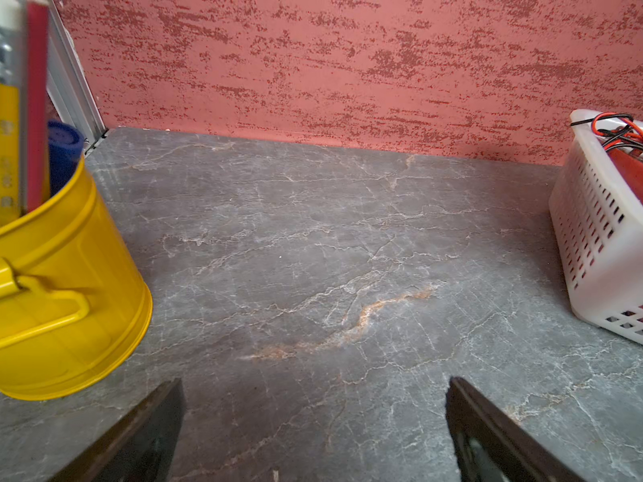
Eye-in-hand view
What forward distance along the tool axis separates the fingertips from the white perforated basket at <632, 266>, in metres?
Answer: 0.098 m.
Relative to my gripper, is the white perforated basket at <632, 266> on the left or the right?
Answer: Right.
